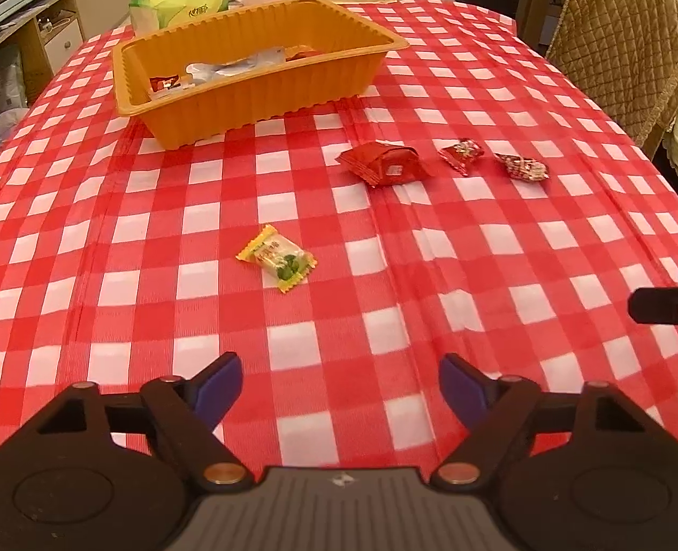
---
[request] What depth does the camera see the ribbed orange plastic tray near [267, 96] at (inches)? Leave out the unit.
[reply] 13.0
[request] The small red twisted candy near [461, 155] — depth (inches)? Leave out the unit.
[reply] 12.4
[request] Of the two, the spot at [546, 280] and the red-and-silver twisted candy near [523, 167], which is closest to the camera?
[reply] spot at [546, 280]
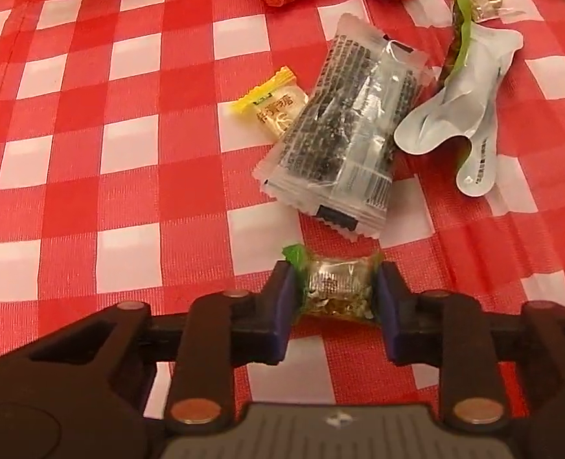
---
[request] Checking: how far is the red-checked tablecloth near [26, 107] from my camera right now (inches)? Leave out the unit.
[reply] 8.9
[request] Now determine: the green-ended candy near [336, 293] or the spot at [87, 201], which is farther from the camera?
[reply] spot at [87, 201]
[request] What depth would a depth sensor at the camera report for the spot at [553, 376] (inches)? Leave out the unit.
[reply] 2.7
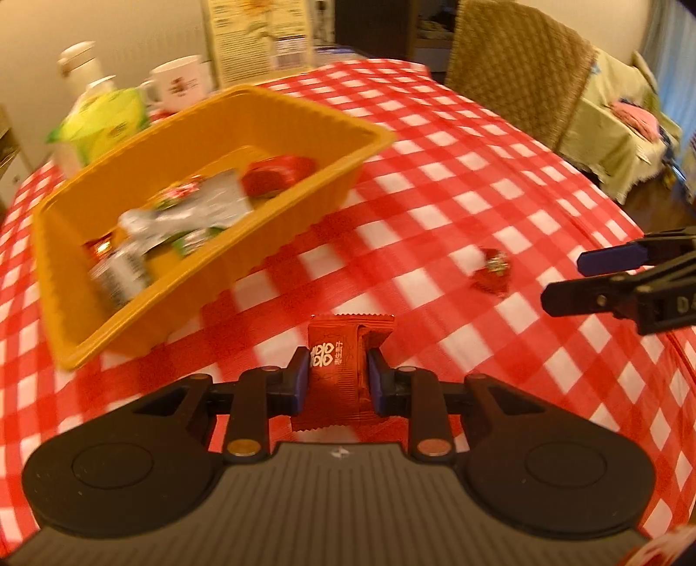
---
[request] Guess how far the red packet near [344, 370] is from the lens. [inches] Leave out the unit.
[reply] 5.3
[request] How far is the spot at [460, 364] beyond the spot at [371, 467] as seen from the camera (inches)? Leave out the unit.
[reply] 5.1
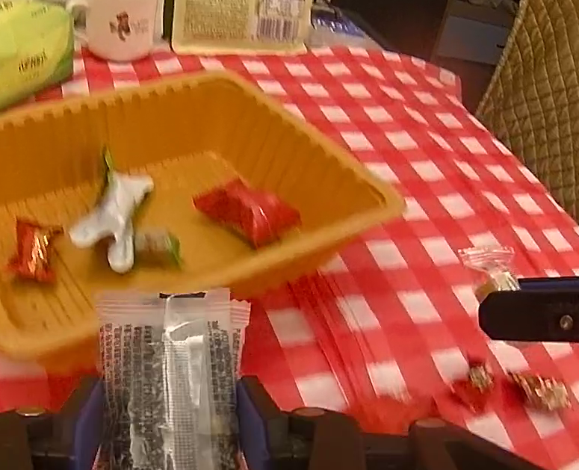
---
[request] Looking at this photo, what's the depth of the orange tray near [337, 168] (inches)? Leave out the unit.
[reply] 15.9
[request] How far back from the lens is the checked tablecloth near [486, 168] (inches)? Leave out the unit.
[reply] 23.7
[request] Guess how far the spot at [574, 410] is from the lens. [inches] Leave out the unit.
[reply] 14.1
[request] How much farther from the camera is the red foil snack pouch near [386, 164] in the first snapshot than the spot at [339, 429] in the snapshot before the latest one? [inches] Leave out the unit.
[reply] 4.8
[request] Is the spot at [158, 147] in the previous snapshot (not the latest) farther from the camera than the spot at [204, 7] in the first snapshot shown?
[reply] no
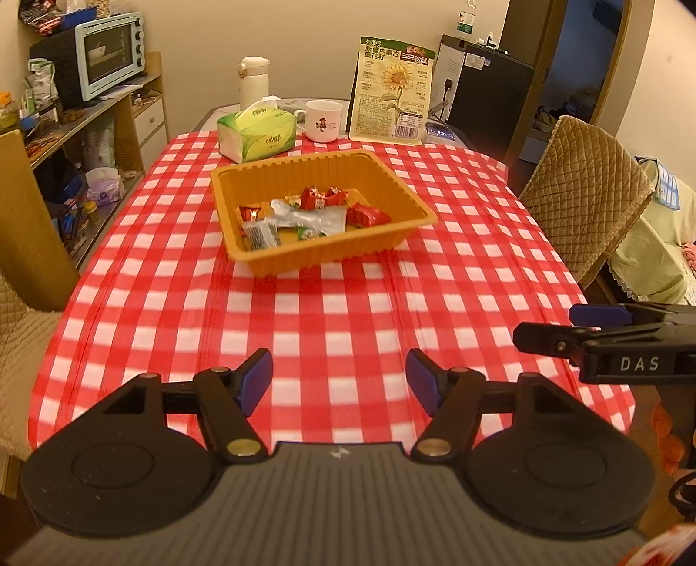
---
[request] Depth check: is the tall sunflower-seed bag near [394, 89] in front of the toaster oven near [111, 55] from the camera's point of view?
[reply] yes
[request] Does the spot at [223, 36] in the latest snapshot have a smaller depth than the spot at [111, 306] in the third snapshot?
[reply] no
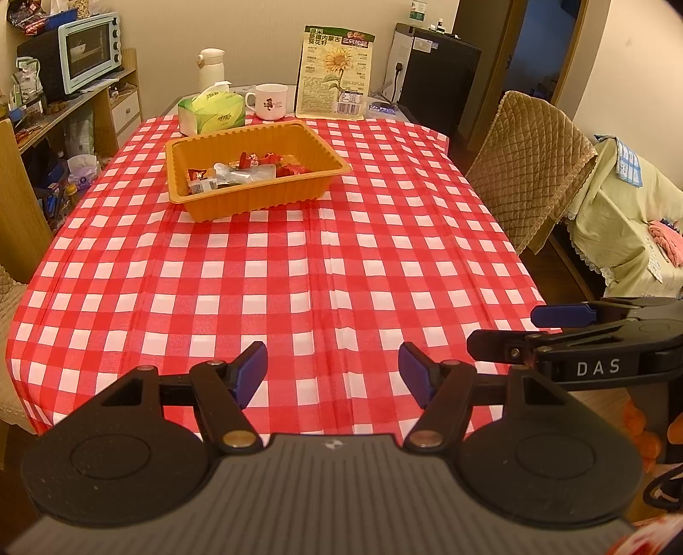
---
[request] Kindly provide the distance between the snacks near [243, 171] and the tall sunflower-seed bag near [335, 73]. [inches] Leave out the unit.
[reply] 17.8
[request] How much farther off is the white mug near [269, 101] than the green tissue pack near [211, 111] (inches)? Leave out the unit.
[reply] 3.7
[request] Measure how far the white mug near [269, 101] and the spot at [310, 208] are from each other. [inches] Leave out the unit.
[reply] 15.5
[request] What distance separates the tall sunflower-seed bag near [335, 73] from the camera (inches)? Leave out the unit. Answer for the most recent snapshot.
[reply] 28.8
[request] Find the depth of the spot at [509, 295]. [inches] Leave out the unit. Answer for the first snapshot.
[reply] 9.6
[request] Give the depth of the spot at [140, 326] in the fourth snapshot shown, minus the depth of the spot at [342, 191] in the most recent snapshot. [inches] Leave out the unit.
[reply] -15.6
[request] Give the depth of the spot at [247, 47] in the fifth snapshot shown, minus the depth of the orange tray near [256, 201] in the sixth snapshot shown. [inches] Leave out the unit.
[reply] 24.5
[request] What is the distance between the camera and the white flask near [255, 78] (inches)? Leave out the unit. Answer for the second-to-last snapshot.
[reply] 23.9
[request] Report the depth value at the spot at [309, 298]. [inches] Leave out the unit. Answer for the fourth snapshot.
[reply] 14.9
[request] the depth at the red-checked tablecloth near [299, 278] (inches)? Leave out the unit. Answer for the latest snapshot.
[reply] 15.8
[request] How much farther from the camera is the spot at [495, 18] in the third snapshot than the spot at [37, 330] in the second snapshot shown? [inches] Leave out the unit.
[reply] 17.1
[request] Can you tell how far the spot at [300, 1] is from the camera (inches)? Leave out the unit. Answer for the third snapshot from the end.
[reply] 27.6
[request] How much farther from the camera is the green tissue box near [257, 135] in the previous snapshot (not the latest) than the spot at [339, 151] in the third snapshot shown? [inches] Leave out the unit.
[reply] 11.5
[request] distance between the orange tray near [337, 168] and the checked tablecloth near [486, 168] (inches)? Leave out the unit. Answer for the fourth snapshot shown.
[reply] 10.9
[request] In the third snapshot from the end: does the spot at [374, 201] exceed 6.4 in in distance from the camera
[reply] yes
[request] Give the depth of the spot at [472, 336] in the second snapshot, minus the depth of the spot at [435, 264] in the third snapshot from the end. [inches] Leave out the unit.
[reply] -14.3
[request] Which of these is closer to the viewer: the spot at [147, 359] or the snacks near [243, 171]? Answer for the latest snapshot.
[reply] spot at [147, 359]
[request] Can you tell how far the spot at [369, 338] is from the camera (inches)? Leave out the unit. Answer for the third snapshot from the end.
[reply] 14.3
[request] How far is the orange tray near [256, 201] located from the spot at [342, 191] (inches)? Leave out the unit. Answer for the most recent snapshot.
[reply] 6.3
